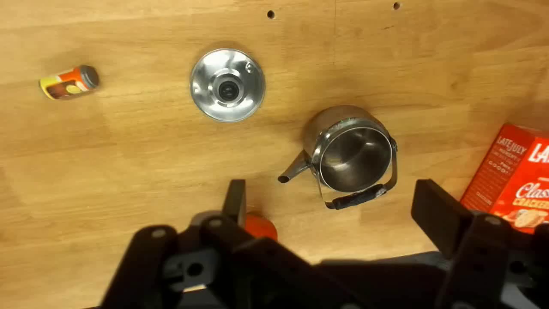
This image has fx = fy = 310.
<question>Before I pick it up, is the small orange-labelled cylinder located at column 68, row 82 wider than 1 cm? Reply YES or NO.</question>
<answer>YES</answer>
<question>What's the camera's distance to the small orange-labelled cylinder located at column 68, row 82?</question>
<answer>0.356 m</answer>
